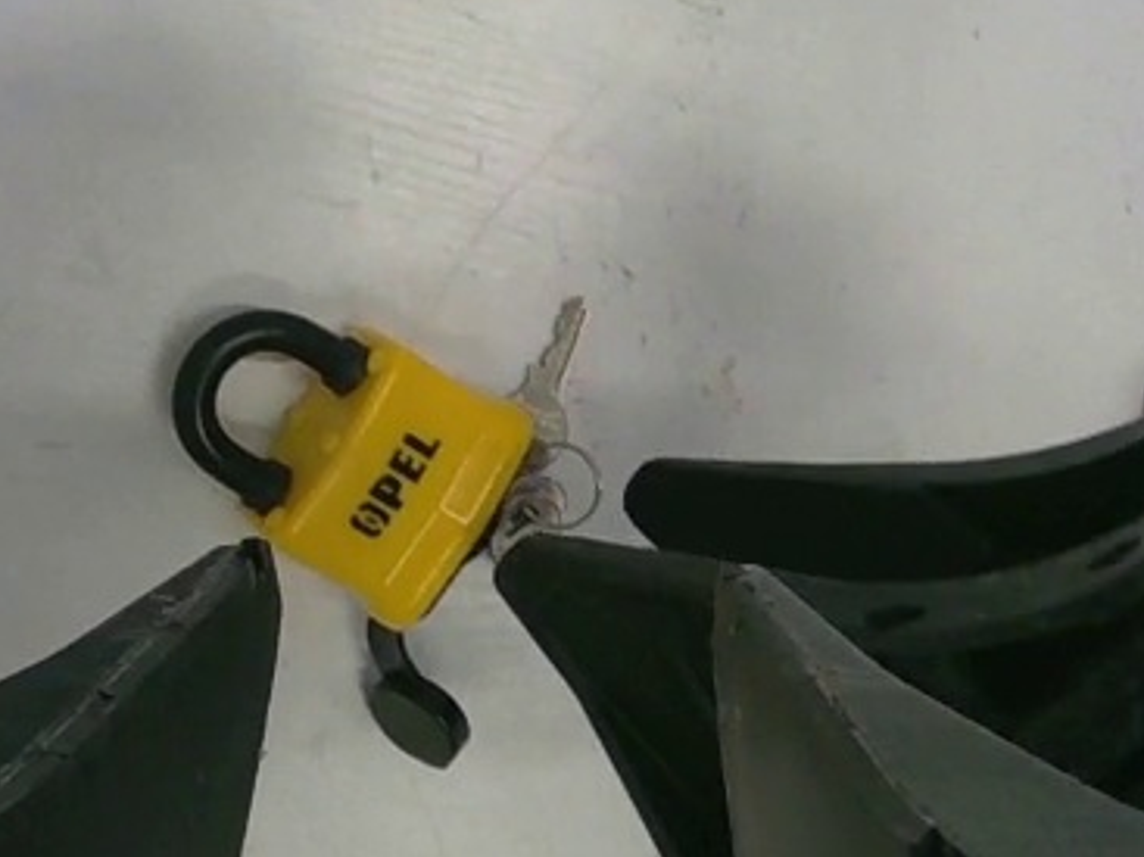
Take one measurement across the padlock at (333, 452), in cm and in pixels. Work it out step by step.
Actual size ≈ 6.3 cm
Opposite edges: (179, 373), (484, 531)
Size in pixels = √((484 - 179)² + (531 - 373)²) = 343 px
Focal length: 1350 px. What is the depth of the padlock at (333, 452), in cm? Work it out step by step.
Distance = focal length · actual size / size in pixels = 1350 · 6.3 / 343 = 24.8 cm
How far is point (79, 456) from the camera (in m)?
0.24
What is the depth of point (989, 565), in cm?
24.3
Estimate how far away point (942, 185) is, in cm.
37.4
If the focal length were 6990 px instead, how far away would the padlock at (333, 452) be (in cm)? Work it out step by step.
Distance = focal length · actual size / size in pixels = 6990 · 6.3 / 343 = 128.4 cm
